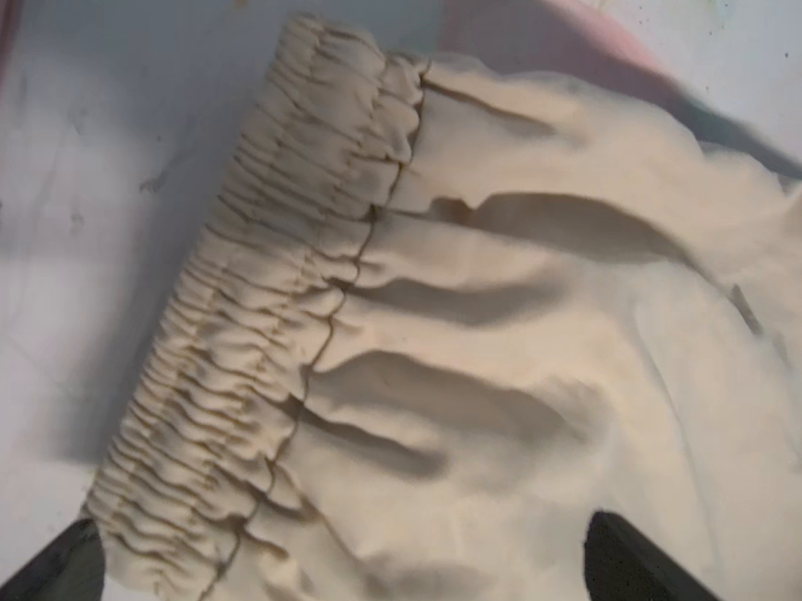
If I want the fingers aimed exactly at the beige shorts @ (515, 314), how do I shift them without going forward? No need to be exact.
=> 6 centimeters right and 0 centimeters up to line up with the beige shorts @ (515, 314).
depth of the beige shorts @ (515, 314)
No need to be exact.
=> 15 centimeters, roughly.
